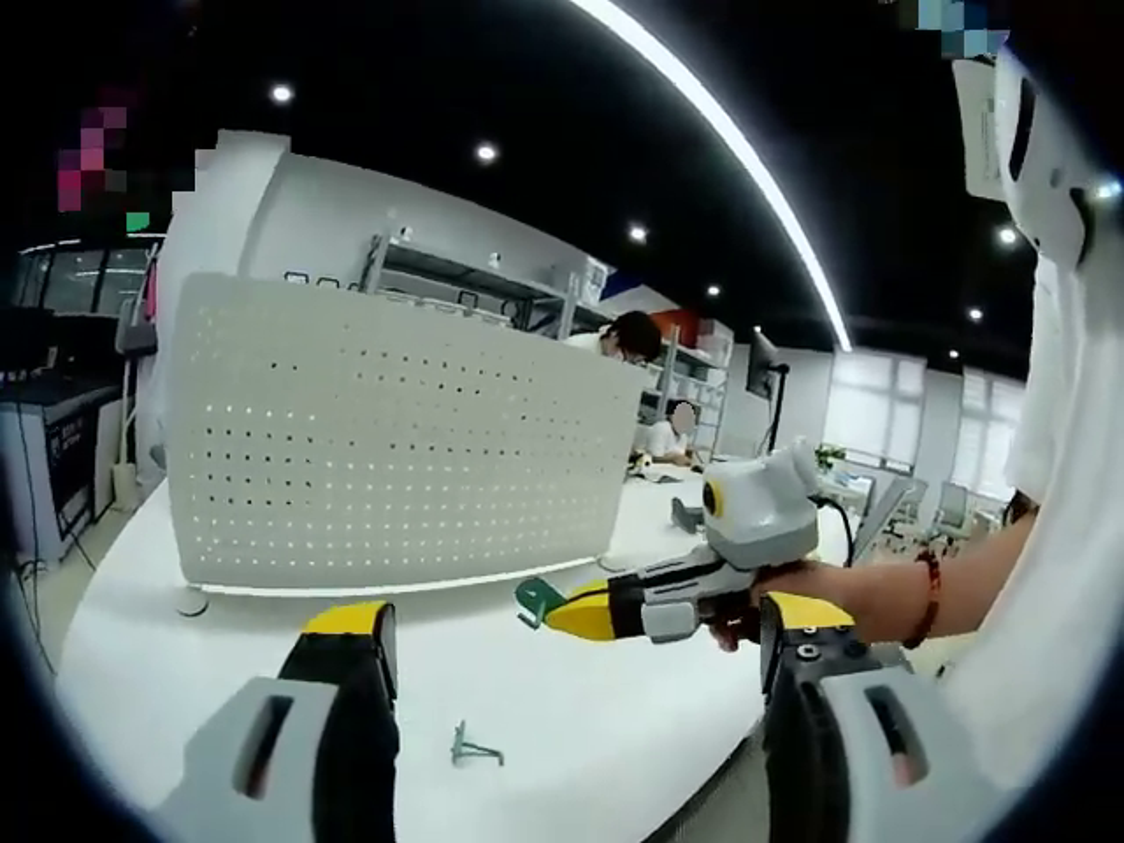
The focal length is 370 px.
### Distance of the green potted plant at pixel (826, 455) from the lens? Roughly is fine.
That's 330cm.

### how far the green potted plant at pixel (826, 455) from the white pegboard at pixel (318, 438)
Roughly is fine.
Approximately 423cm.

